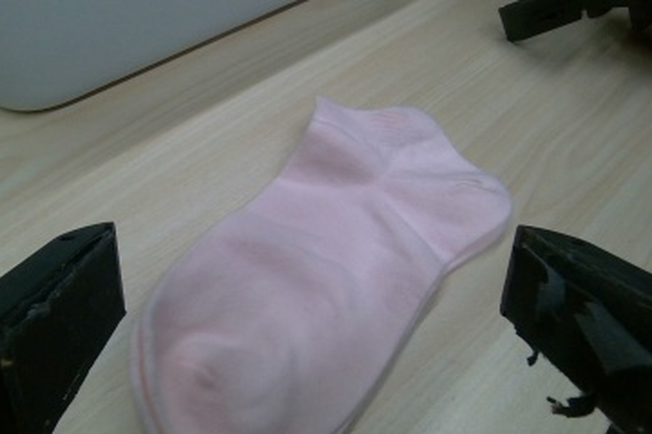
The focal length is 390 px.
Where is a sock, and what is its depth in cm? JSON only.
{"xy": [274, 328], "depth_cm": 14.4}
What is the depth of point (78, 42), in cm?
17.3
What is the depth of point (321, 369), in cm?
14.2
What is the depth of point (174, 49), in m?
0.21
